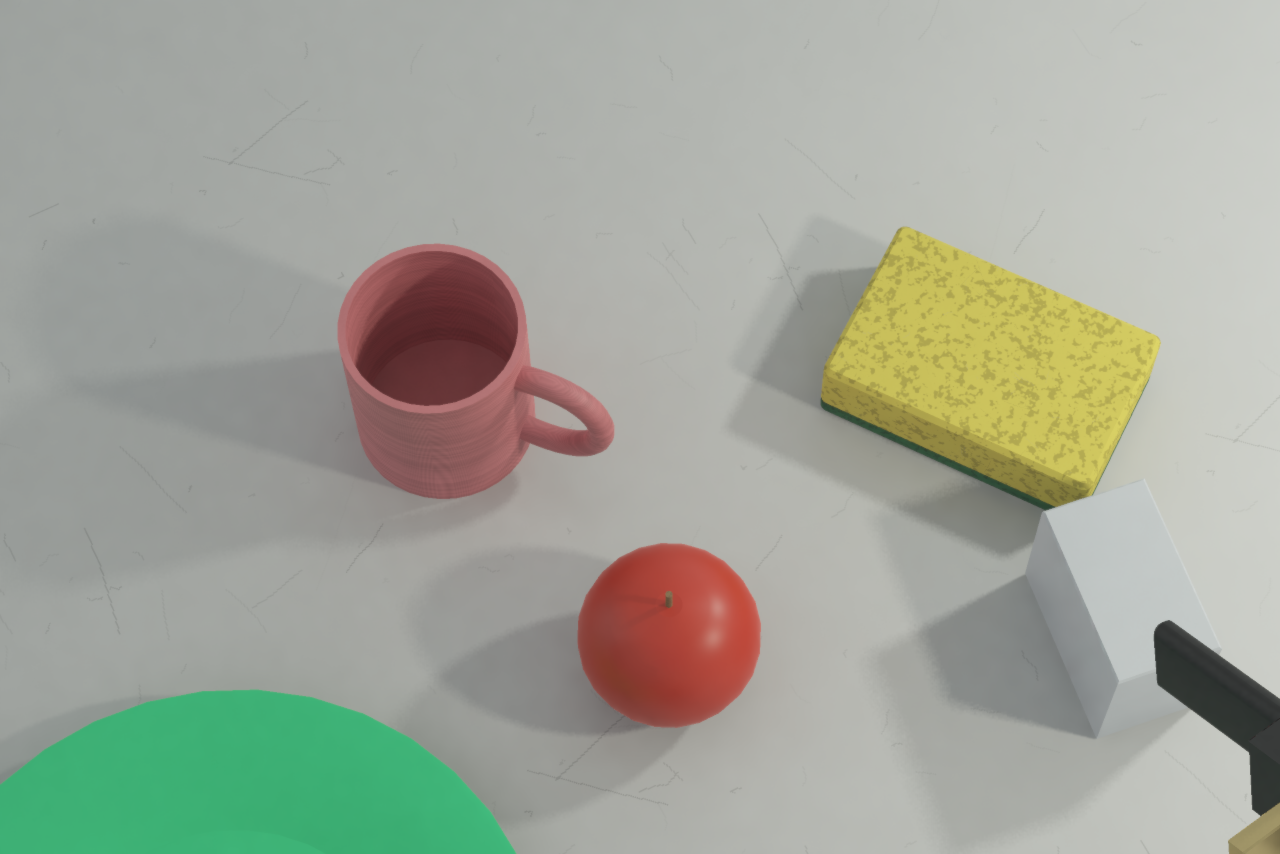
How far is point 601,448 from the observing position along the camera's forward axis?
1.14 m

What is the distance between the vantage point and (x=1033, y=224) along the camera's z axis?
1.22 m

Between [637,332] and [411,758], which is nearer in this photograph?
[411,758]

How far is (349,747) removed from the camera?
1.11m

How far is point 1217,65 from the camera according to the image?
1.25 m

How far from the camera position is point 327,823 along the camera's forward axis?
111.0 centimetres

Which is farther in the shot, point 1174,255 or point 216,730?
point 1174,255

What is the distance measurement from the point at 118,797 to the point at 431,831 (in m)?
0.12

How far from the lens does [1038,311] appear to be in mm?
1163

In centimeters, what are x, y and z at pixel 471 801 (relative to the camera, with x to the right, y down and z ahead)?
(-6.1, 13.5, 110.3)

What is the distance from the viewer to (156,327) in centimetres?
120.2

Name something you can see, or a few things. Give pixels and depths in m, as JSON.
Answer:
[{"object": "sponge", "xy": [988, 371], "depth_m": 1.153}, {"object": "box", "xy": [1113, 601], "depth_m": 1.085}]

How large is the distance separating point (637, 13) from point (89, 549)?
31.6 centimetres

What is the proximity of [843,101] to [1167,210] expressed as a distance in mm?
137

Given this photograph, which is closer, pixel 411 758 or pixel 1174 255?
pixel 411 758

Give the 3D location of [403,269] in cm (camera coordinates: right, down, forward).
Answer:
(-8.8, -5.8, 113.5)

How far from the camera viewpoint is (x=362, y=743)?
1.11m

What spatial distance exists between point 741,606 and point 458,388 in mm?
160
